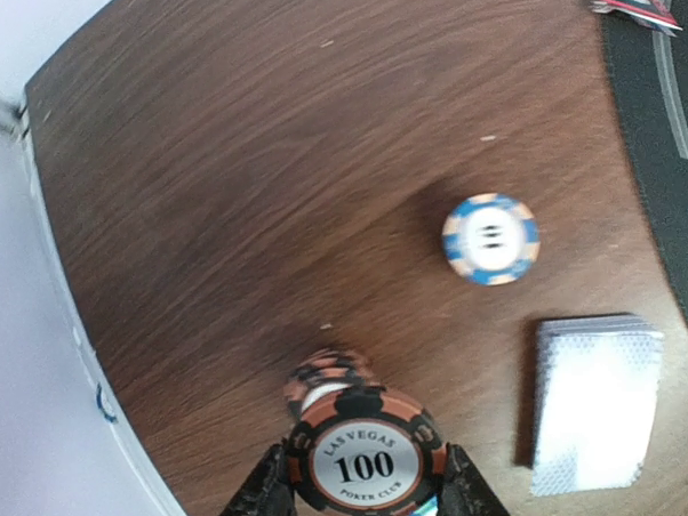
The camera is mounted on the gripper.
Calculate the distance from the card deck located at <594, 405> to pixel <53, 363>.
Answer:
Roughly 0.340m.
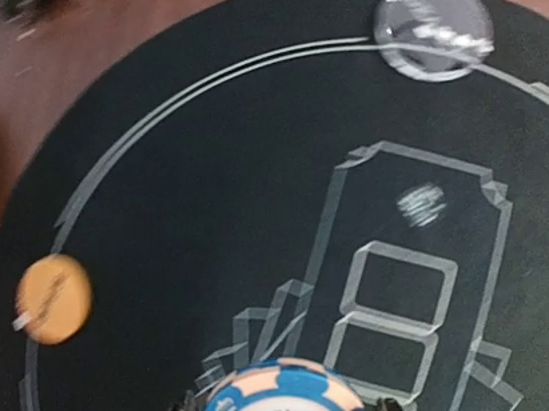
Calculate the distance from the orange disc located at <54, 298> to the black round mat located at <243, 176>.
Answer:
Roughly 0.131m.
